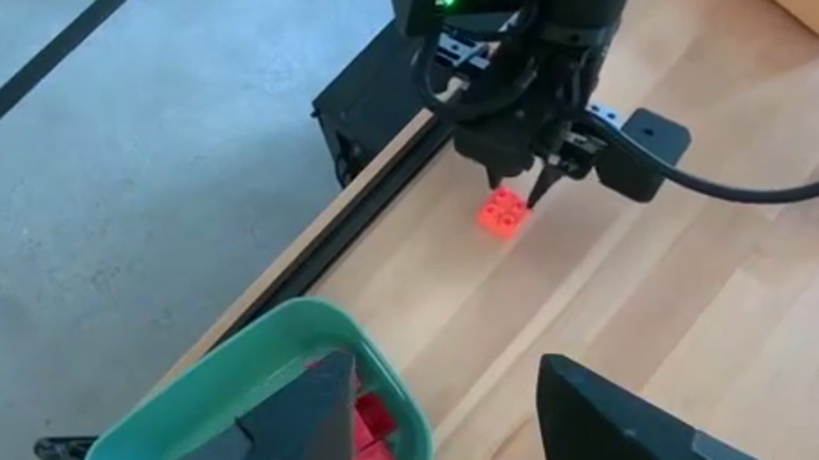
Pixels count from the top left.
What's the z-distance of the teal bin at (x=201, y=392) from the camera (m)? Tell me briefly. 0.408 m.
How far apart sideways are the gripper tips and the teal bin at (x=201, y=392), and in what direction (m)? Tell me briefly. Maybe 0.147 m left.
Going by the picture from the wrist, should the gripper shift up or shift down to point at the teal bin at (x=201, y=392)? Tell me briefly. Down, as the camera sees it.
